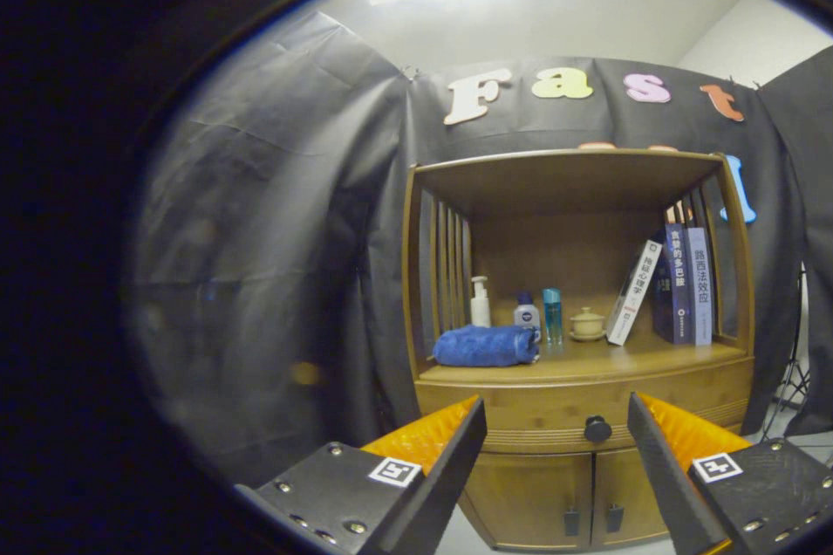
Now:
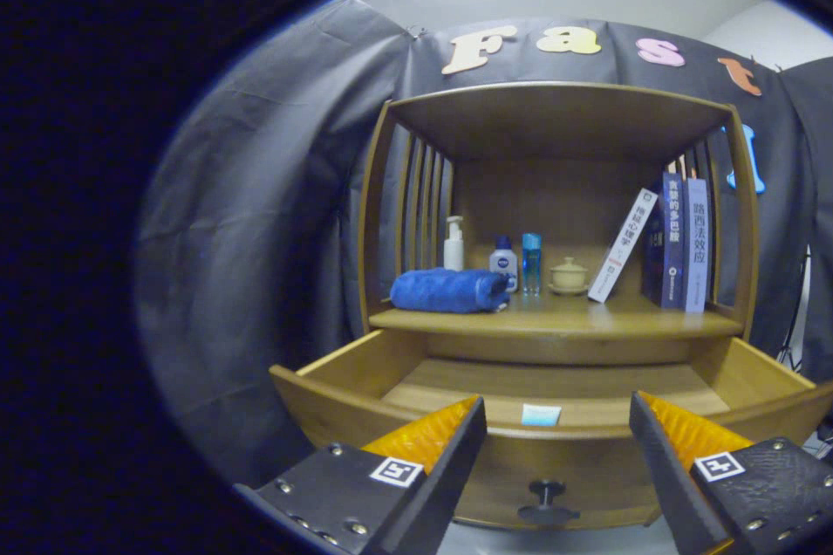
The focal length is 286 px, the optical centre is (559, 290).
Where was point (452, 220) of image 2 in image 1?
[477, 280]
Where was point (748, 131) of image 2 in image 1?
[735, 163]
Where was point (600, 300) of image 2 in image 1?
[619, 343]
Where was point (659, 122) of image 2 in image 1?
[657, 177]
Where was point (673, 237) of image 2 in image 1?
[679, 282]
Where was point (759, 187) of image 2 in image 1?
[750, 218]
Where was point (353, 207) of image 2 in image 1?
[373, 264]
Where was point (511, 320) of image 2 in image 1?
[546, 369]
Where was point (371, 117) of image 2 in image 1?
[380, 170]
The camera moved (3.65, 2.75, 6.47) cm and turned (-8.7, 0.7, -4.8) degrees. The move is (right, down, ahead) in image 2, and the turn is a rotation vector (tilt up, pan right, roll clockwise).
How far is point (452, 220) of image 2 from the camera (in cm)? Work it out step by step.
Match in image 1: (477, 280)
Lens distortion: too large to triangulate
Depth ~ 56.3 cm
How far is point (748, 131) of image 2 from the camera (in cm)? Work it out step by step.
Match in image 1: (735, 163)
Lens distortion: too large to triangulate
Depth ~ 69.2 cm
